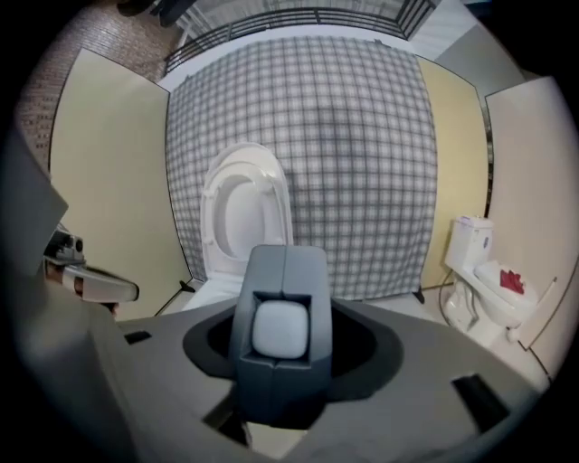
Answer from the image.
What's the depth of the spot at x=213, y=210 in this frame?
0.50 metres
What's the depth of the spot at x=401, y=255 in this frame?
0.70 metres
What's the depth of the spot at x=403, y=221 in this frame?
0.64 metres
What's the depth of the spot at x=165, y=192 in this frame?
0.88 metres
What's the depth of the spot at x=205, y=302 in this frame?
0.43 metres
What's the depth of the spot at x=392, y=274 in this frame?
0.74 metres
